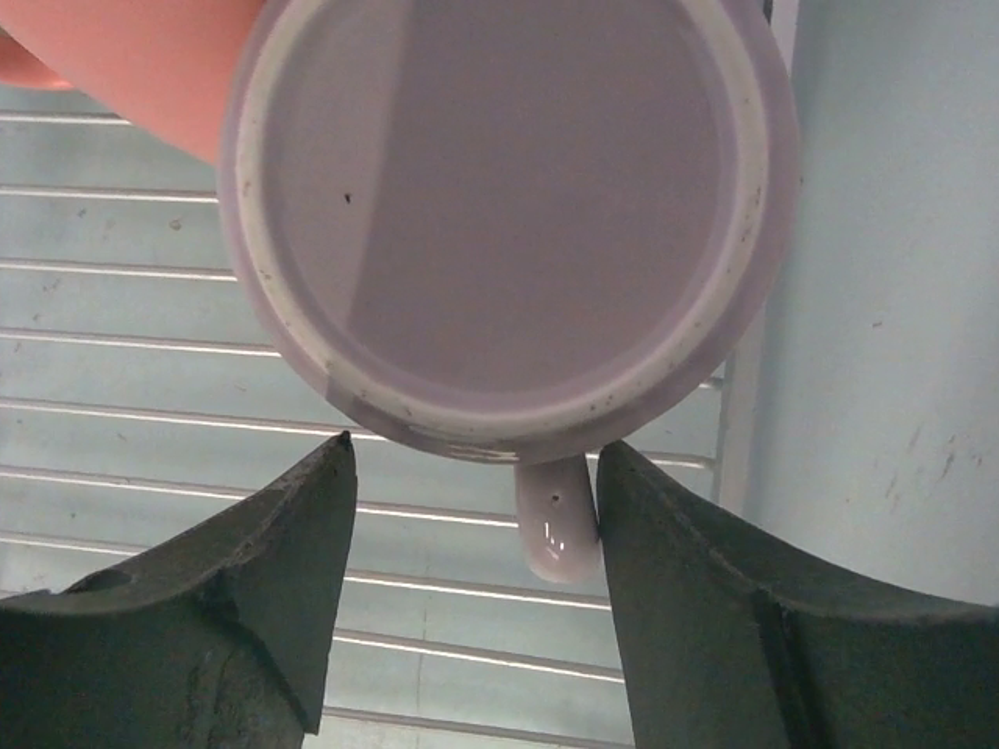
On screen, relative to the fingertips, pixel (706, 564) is lower.
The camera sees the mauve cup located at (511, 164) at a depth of 106 mm.
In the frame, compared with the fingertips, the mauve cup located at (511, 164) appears higher.
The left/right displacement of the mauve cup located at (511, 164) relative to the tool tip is 6 mm to the right.
